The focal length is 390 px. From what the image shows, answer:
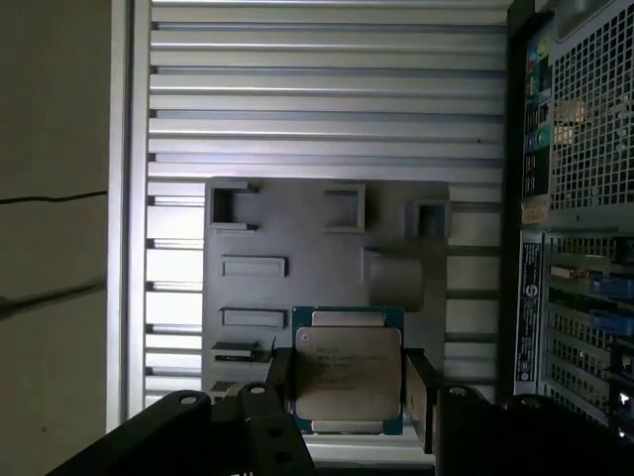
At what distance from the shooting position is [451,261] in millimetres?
353

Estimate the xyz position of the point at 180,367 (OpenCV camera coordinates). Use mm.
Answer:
(-127, 116, 362)

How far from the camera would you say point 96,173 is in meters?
1.189

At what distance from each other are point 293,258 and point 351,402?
203 mm

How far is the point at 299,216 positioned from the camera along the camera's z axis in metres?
0.350

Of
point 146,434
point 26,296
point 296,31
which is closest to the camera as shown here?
point 146,434

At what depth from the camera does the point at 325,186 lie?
0.317m

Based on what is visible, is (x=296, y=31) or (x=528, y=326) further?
(x=296, y=31)

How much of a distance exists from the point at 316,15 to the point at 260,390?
13.50 inches

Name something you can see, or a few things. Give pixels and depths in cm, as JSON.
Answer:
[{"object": "cpu", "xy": [347, 368], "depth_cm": 15.6}, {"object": "grey fixture plate", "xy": [327, 253], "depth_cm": 35.0}]

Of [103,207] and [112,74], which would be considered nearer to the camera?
[112,74]

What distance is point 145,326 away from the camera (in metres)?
0.363

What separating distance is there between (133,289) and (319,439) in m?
0.223

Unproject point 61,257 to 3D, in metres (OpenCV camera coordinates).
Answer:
(-0.791, 0.045, 1.199)

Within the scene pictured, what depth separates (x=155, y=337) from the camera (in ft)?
1.189

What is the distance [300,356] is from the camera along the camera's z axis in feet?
0.515

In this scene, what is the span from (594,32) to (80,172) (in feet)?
4.300

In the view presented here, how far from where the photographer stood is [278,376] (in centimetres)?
13.2
